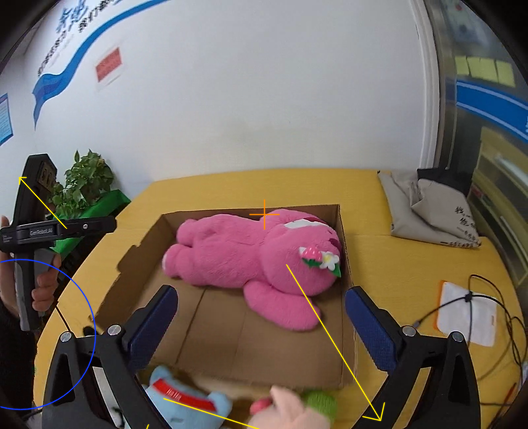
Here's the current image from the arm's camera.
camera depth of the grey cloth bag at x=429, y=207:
14.7 inches.
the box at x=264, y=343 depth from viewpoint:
10.7 inches.
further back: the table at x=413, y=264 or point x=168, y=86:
Point x=168, y=86.
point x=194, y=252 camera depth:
13.1 inches.
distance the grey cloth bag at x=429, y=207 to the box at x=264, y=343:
18.8 inches.
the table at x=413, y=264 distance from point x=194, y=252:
16.8 inches.
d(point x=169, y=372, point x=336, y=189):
24.2 inches.
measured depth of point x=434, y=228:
14.2 inches.
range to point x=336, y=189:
23.0 inches.
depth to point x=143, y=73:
21.9 inches.
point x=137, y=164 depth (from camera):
34.4 inches.
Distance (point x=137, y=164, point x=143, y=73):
18.6 inches.
